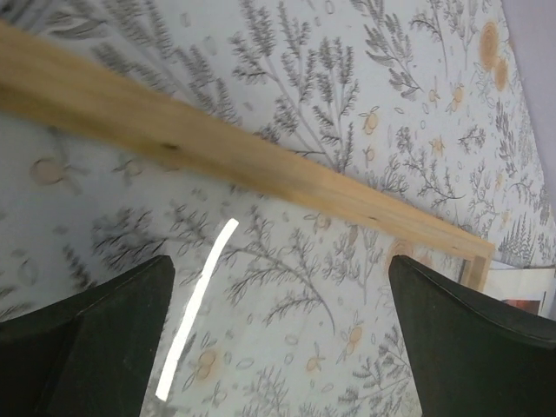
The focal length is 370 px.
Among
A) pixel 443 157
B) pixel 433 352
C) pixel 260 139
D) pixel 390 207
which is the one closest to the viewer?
pixel 433 352

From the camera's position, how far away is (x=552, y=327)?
75mm

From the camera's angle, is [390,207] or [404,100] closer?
[390,207]

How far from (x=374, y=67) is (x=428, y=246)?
14.9cm

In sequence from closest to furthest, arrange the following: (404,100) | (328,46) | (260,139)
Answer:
(260,139)
(328,46)
(404,100)

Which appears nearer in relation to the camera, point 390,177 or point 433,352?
point 433,352

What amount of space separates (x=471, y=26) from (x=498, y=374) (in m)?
0.299

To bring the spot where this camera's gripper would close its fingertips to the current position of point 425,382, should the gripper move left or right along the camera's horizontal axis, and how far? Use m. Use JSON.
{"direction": "right", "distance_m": 0.043}

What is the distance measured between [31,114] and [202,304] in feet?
0.322

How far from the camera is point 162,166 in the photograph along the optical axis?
0.478 ft

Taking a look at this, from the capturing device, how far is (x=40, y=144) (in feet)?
0.391

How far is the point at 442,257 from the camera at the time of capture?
1.052ft

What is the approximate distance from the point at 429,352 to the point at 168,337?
0.347 feet

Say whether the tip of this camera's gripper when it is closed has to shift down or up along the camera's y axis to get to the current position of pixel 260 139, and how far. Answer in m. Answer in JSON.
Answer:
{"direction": "up", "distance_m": 0.050}

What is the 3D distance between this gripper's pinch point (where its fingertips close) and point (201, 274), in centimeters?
4.0

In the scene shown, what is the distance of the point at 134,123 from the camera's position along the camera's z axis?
0.429 ft

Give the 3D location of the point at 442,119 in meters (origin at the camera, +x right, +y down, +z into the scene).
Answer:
(0.127, -0.068, 0.283)

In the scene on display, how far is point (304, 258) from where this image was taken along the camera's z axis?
0.206 metres

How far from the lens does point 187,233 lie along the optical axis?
0.517 feet

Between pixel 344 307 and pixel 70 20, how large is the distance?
202 millimetres

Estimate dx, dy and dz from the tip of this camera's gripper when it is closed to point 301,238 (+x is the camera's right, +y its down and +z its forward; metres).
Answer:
(0.011, -0.004, 0.054)

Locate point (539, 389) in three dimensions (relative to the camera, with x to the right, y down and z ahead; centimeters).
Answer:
(4.4, 3.1, 6.1)

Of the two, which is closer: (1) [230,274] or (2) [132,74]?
(2) [132,74]

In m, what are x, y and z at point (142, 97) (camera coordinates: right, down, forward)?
(-0.047, -0.038, 0.131)

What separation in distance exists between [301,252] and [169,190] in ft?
0.277

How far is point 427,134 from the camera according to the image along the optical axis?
0.271 meters

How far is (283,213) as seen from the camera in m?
0.191
